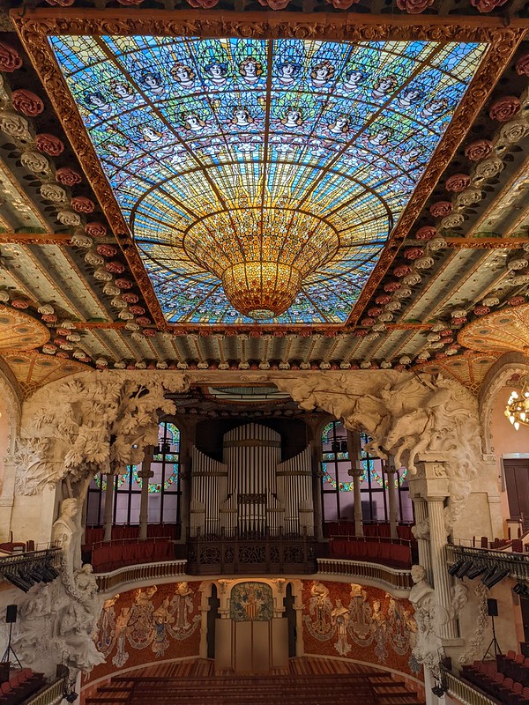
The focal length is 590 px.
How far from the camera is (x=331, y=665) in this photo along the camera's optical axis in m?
23.2

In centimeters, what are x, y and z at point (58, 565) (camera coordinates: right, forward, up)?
(-579, 1650, -598)

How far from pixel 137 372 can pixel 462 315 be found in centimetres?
965

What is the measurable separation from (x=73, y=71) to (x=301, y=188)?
3.67 m

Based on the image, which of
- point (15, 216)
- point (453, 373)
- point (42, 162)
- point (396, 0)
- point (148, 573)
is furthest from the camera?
point (148, 573)

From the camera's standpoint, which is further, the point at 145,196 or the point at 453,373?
the point at 453,373

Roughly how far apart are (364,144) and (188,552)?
65.3ft

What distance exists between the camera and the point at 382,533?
23.7 m

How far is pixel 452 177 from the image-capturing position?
26.5ft

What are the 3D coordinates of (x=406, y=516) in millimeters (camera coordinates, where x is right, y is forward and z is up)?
(5883, 24406, -6836)

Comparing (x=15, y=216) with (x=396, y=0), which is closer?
(x=396, y=0)

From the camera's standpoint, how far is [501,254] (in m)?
10.8

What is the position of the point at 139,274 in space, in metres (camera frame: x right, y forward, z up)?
(-2.41, 11.34, 1.51)

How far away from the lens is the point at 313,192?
8.91m

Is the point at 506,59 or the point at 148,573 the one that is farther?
the point at 148,573

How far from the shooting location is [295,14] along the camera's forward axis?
5477mm

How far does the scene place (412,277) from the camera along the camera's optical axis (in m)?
11.4

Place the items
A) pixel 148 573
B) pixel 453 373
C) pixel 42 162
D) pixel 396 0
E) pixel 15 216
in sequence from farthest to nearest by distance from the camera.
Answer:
1. pixel 148 573
2. pixel 453 373
3. pixel 15 216
4. pixel 42 162
5. pixel 396 0

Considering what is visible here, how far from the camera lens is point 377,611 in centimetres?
2230

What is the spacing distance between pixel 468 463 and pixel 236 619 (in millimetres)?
13125

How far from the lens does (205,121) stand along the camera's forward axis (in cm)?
729

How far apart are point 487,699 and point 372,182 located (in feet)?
37.9

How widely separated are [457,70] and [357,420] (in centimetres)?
1270
